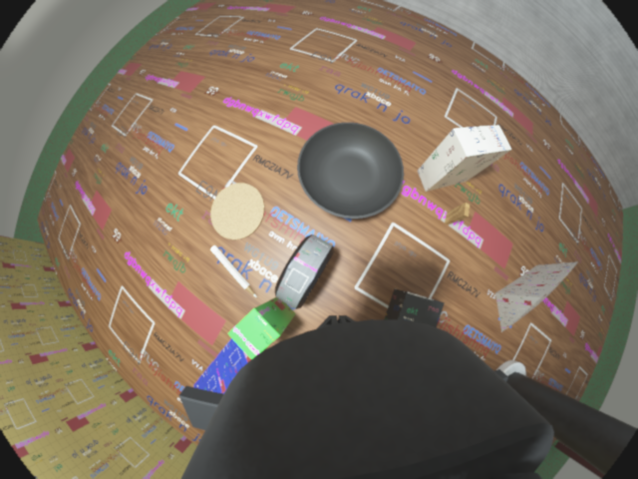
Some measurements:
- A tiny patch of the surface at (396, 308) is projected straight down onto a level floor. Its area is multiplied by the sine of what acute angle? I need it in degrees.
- ~1 deg.
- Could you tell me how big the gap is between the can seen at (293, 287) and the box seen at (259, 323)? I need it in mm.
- ~7 millimetres.
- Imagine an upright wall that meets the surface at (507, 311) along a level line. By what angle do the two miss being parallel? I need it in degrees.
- ~0 deg.
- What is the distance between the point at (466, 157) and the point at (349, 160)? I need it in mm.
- ~168 millimetres.
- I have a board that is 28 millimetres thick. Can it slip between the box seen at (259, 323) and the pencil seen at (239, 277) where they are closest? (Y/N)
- N.
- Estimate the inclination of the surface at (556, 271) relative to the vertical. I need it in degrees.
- ~0 deg.
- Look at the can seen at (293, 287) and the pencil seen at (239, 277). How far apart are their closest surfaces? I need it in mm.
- ~44 millimetres.
